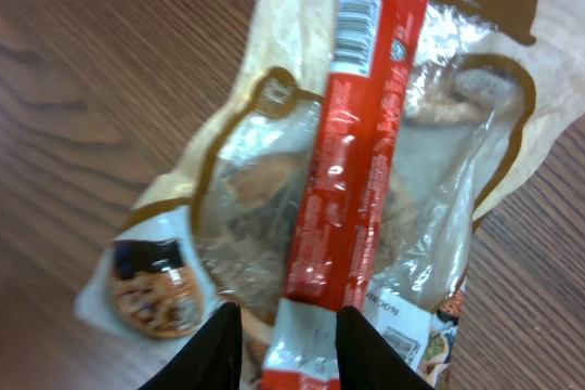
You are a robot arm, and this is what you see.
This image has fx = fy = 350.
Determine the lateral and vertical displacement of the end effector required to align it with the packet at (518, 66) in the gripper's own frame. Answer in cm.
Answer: 8.7 cm to the right; 6.0 cm up
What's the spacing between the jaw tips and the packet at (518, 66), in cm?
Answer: 12.7 cm
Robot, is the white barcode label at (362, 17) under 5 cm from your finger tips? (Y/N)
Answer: N
